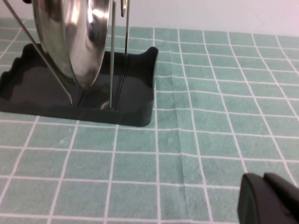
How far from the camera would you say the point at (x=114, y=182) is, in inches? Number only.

11.2

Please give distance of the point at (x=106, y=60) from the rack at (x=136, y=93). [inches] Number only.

3.3

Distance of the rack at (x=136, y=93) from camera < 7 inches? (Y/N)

N

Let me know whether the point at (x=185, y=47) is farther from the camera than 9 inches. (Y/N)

Y

